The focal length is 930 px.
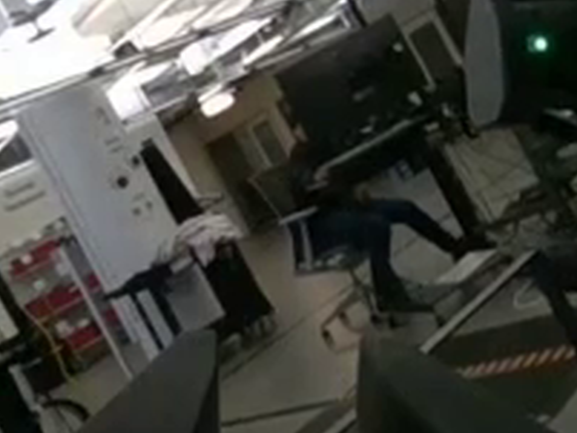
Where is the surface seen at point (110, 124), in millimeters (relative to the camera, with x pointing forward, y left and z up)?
(5208, 1017, 521)

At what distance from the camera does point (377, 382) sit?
0.310ft

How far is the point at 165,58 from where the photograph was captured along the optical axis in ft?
16.29

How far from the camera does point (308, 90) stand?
11.711 feet

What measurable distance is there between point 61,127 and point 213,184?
0.92 metres

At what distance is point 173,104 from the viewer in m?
5.10

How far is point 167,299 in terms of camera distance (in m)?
4.89

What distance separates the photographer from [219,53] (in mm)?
5116

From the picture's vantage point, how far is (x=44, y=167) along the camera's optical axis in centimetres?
497.6

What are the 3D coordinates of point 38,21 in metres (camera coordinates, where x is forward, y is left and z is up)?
(4.650, 1.281, 0.998)

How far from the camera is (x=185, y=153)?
520.1cm

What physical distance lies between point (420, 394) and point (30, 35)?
486.0cm

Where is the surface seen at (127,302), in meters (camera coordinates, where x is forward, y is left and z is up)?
(4.869, 0.858, -0.454)

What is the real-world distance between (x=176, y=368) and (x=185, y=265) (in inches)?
189.94

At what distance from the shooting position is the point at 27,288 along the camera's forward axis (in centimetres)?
477.4
